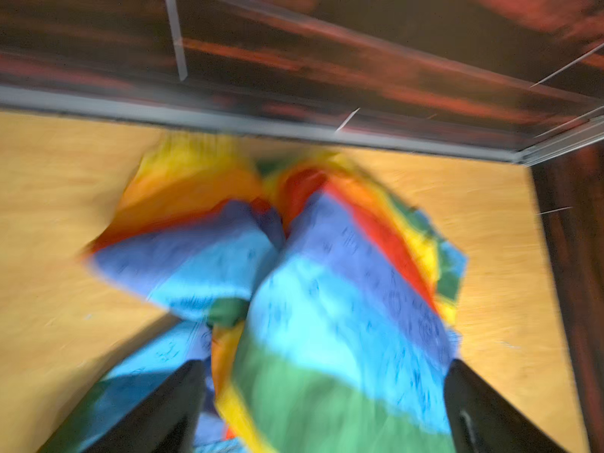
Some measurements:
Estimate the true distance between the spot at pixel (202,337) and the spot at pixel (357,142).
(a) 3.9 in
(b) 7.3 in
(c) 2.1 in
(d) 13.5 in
d

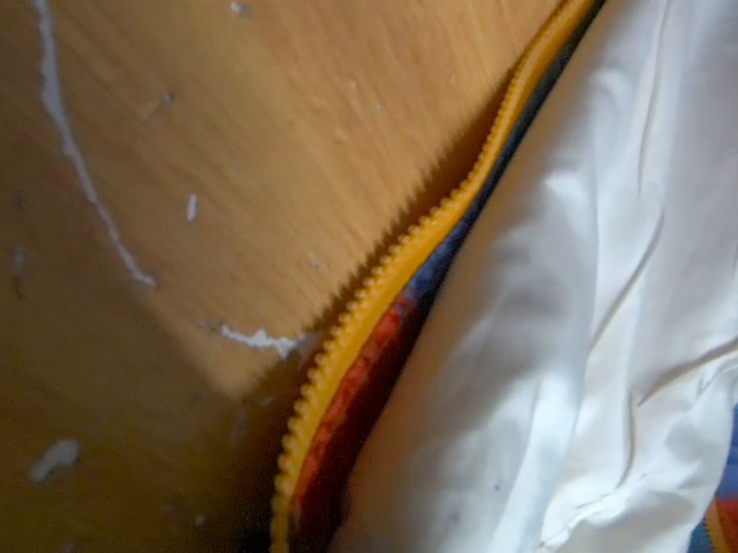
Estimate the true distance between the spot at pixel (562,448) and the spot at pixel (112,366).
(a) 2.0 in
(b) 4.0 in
b

